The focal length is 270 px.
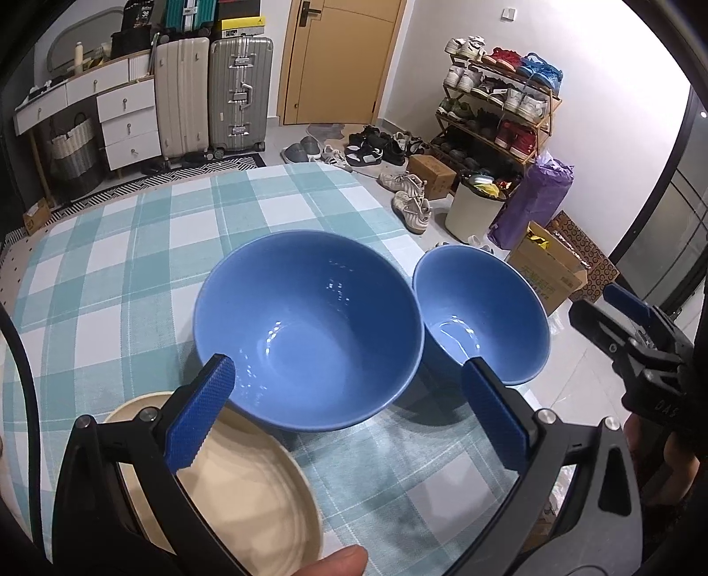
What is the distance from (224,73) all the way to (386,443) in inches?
74.97

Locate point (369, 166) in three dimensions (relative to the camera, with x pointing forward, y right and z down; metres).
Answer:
(1.854, 0.172, -0.802)

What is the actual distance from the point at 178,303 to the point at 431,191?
166.5cm

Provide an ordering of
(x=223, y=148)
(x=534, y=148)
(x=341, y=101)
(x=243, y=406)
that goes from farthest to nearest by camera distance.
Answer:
(x=341, y=101), (x=223, y=148), (x=534, y=148), (x=243, y=406)

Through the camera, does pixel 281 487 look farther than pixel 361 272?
No

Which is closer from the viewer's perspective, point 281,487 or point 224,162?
point 281,487

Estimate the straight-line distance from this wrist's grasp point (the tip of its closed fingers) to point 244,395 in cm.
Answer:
12.1

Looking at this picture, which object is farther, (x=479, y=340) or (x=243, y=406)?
(x=479, y=340)

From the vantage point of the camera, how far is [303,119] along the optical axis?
234.0 centimetres

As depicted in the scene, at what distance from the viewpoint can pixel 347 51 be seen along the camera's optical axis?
1.896m

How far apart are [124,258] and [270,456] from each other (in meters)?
0.383

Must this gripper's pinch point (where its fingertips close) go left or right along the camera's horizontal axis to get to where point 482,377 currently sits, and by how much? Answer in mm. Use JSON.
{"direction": "right", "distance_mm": 50}

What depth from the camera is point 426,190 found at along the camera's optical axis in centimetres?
167.4

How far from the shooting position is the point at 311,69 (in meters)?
1.942

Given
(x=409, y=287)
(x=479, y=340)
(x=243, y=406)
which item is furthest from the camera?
(x=479, y=340)

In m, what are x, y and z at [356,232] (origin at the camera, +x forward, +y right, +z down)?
(0.475, 0.019, -0.078)

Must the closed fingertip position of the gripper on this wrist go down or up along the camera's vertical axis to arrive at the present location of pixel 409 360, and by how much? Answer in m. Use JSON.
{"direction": "down", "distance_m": 0.035}

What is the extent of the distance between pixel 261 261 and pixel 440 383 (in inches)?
10.21

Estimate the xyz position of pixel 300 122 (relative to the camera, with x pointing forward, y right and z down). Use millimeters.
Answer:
(2341, -451, -1526)

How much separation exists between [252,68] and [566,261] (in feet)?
6.971

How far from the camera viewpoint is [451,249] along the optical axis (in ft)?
1.127

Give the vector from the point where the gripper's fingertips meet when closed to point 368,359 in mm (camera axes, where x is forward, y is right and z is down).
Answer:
(140, 24, 50)

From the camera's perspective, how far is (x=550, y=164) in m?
1.108

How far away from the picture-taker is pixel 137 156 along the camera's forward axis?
4.248 ft

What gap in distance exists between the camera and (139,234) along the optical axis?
14.92 inches

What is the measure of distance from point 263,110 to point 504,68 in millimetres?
1627

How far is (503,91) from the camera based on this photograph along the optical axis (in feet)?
3.776
